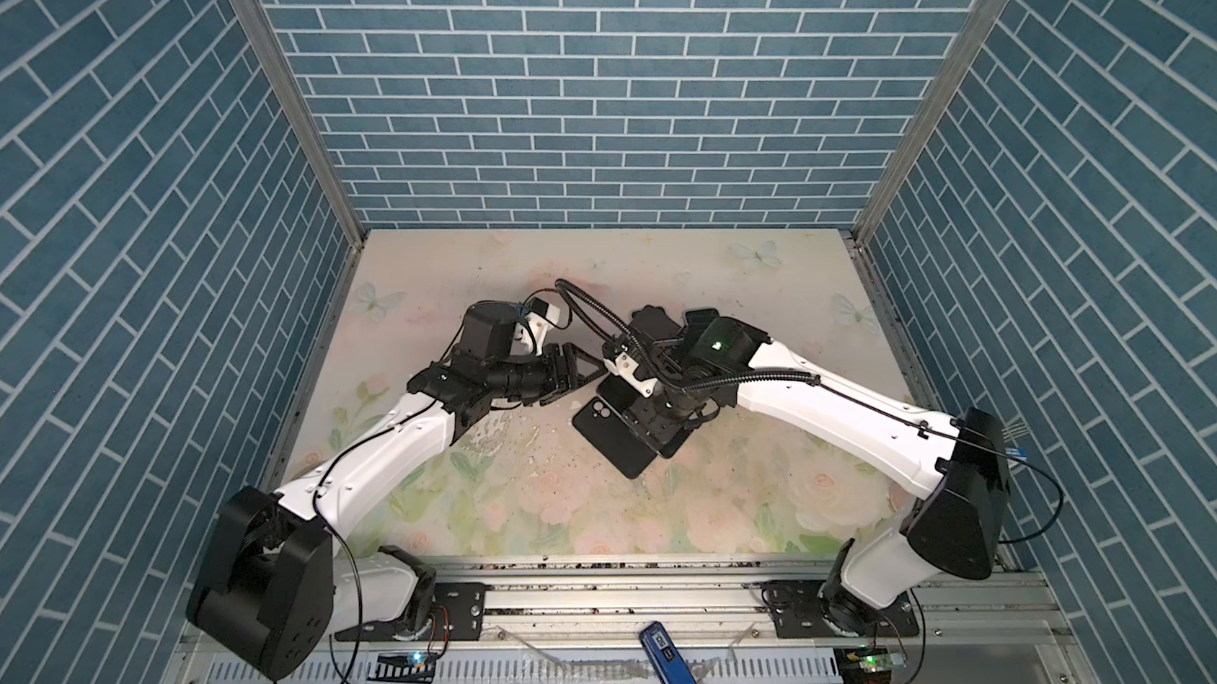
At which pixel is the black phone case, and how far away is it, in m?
(615, 437), 0.926 m
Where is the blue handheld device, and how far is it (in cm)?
(679, 683), 69.2 cm
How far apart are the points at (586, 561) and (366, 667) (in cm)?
32.6
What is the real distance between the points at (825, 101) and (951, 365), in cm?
54.4
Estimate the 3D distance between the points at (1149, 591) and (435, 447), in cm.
85.6
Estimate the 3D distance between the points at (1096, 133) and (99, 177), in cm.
122.7
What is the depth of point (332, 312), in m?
1.156
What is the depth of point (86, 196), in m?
0.588
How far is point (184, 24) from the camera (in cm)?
74.8
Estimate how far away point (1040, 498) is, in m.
0.786
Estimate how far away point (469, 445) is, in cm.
91.1
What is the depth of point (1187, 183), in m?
0.590
